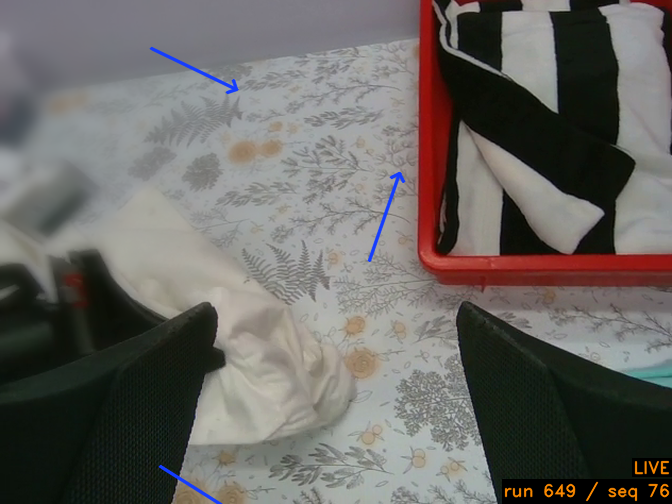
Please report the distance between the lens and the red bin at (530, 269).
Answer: ~13.1 in
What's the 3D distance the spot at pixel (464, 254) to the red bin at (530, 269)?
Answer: ~3.0 in
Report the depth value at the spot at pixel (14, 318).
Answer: ~8.9 in
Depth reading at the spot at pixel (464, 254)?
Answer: ~15.8 in
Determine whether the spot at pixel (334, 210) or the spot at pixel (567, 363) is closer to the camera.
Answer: the spot at pixel (567, 363)
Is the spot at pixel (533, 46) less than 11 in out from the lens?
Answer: no
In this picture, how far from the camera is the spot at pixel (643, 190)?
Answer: ~14.9 in
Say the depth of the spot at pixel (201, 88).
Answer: ~25.4 in
